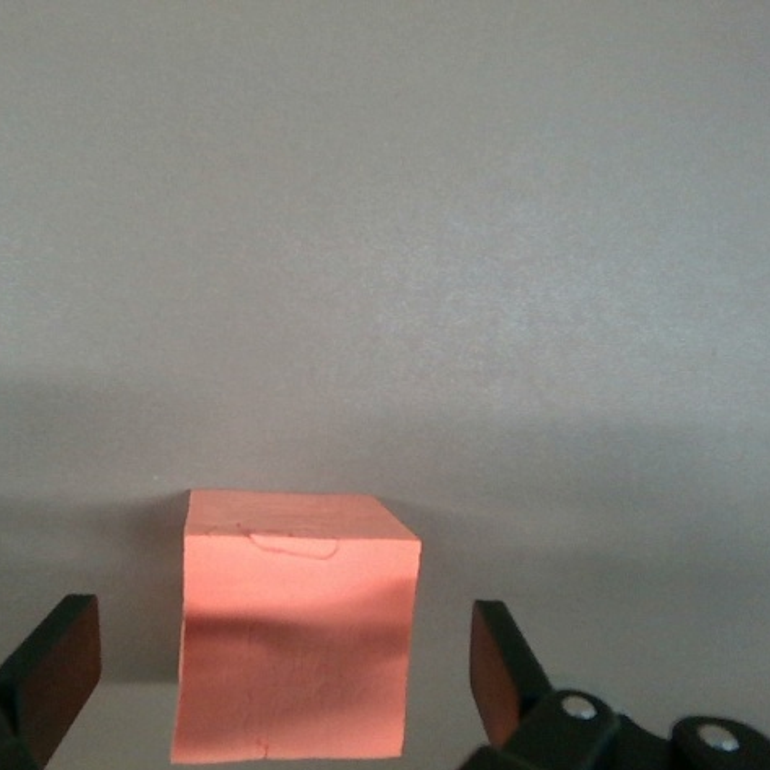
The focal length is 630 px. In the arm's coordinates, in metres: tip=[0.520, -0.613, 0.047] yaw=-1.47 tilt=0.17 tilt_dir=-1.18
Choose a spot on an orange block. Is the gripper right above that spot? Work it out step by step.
Orange block: at (297, 625)
Where the gripper would land: (286, 636)
Error right in the picture: about 0.003 m
Error up in the picture: about 0.006 m
Picture right, in the arm's axes = (cos(yaw), sin(yaw)) = (cos(-1.47), sin(-1.47)) = (0.101, -0.995)
Picture up, in the arm's axes = (-sin(yaw), cos(yaw)) = (0.995, 0.101)
Move = error right * picture right + error up * picture up = 0.003 * (0.101, -0.995) + 0.006 * (0.995, 0.101) = (0.006, -0.002) m
Target = tip + move = (0.520, -0.613) + (0.006, -0.002) = (0.526, -0.615) m
Distance to move = sqrt(0.006^2 + (-0.002)^2) = 0.006 m
Lined up (within 0.02 m)? 0.006 < 0.02, so yes
